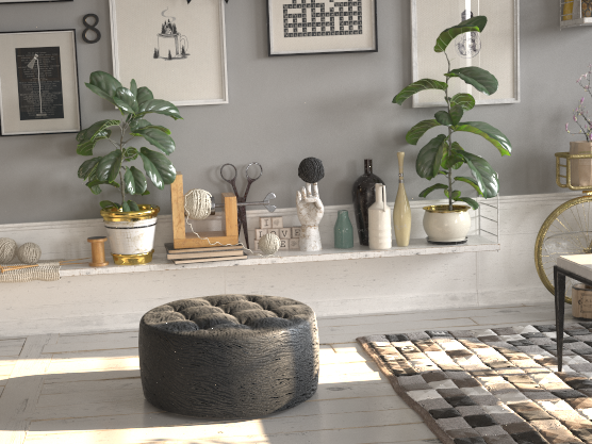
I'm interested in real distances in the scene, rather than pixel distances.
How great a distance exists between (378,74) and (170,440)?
2418 mm

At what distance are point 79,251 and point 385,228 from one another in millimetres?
1591

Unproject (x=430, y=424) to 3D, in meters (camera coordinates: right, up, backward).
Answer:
(0.48, -0.73, -3.47)

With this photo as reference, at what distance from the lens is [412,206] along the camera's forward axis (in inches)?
201

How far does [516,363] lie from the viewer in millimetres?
4134

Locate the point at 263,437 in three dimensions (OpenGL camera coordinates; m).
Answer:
(-0.12, -0.77, -3.40)

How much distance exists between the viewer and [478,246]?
4900 millimetres

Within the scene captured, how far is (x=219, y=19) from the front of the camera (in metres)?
4.80

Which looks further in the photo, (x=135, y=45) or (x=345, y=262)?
(x=345, y=262)

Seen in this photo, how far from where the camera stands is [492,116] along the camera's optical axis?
16.8ft

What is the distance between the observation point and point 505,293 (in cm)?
527

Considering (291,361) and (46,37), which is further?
(46,37)

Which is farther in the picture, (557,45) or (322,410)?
(557,45)

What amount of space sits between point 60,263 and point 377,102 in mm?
1856

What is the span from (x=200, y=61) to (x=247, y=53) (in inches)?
9.8

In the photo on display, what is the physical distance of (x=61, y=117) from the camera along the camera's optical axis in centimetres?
474

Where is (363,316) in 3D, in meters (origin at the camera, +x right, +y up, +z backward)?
(0.36, -0.50, -5.08)

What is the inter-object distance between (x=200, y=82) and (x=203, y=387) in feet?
6.18

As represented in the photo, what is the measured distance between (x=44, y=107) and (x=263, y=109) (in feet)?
3.72

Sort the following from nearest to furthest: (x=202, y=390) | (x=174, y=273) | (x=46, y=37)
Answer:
(x=202, y=390)
(x=46, y=37)
(x=174, y=273)

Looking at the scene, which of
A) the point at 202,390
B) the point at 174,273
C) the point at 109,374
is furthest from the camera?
the point at 174,273

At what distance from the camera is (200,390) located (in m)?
3.51

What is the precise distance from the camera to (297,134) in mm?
4975
